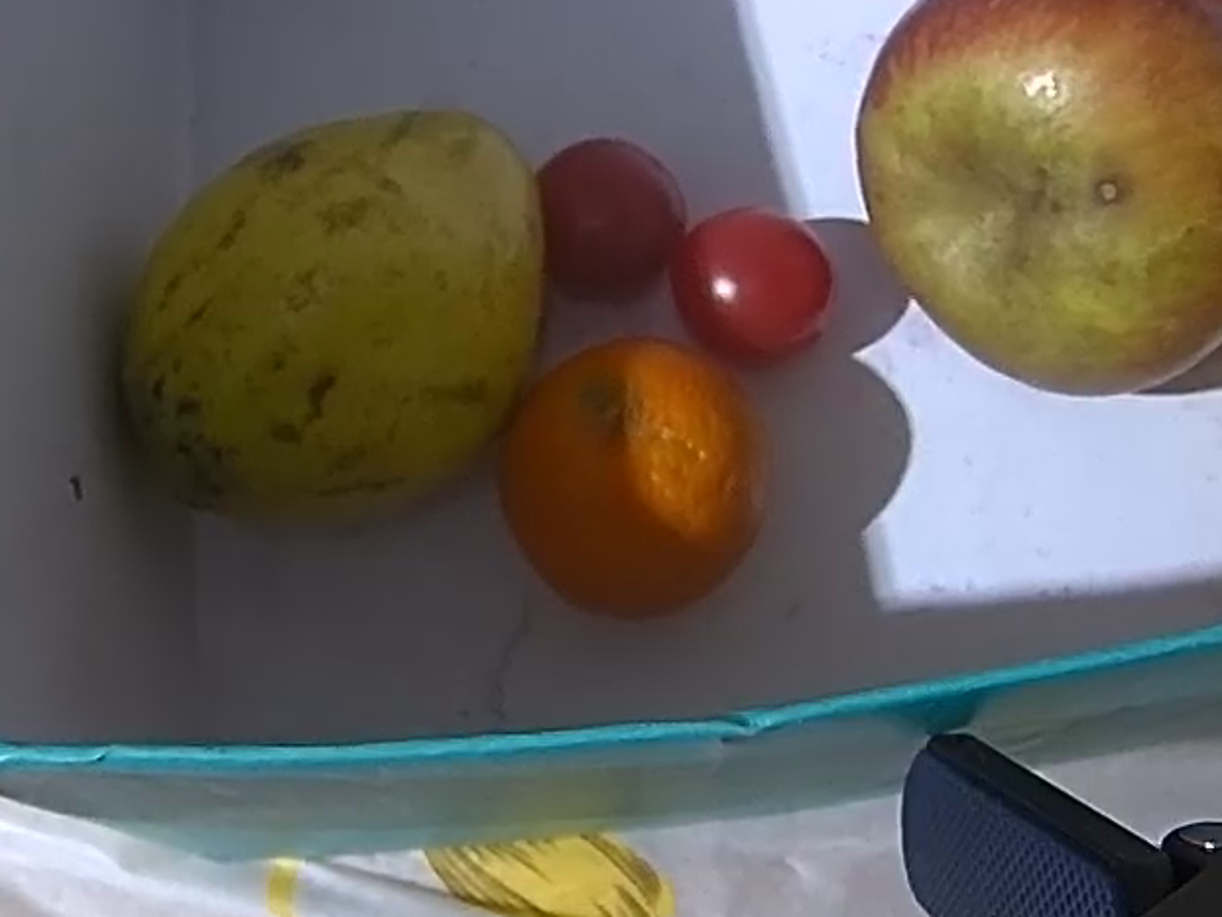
Which is the narrower of the two in the real world, the orange fruit at 624,451 or the red apple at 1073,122? the orange fruit
The red apple is fixed in place; which horizontal direction should the orange fruit at 624,451 be shifted to reach it? right
Which horizontal direction in the frame leads the yellow-green mango-like fruit at 341,309 to the orange fruit at 624,451? right
In the picture, does the path from the yellow-green mango-like fruit at 341,309 to the red apple go down or up? up
In the photo, compared with the orange fruit at 624,451, is the red apple down or up? up
Does the yellow-green mango-like fruit at 341,309 measure over 40 mm across? (yes/no) yes
